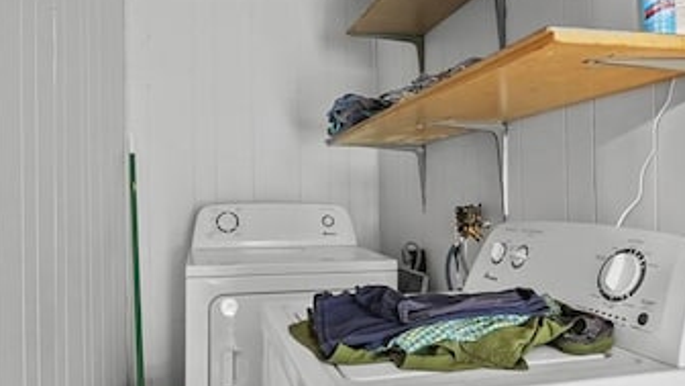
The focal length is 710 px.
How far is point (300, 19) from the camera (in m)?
2.967
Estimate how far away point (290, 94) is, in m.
2.957
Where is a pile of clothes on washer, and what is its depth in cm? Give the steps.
Location: (445, 329)
Endpoints: (290, 329), (612, 329)
Span in pixels = 612 - 290 = 322 px
True span: about 52.1 cm
Depth = focal length * true span / span in pixels = 710 * 52.1 / 322 = 114.9 cm
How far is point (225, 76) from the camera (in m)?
2.881
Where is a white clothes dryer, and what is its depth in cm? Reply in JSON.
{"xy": [233, 338], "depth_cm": 218.2}
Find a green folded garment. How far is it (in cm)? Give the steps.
Location: (473, 344)
Endpoints: (310, 352), (612, 335)
Span in pixels = sqrt((612 - 310)^2 + (352 - 335)^2) = 302 px
True span: about 46.9 cm
Depth = focal length * true span / span in pixels = 710 * 46.9 / 302 = 110.3 cm
